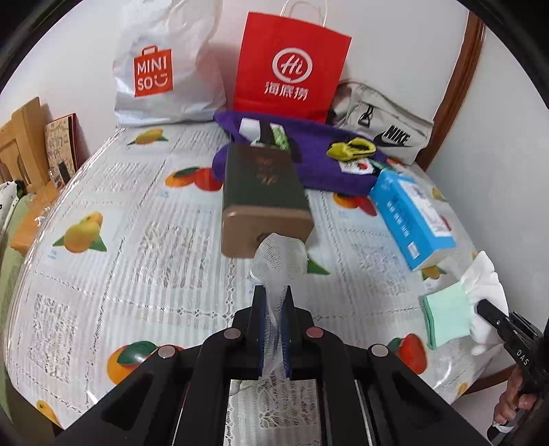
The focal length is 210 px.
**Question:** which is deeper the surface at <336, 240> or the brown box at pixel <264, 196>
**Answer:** surface at <336, 240>

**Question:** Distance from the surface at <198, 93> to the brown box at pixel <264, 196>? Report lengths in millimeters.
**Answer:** 316

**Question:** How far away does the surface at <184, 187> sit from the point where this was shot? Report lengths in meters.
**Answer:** 0.257

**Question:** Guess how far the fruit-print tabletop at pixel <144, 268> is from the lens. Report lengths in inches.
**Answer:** 7.0

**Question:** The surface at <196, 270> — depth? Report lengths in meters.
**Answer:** 0.191

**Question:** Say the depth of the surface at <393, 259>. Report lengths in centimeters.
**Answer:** 25.9

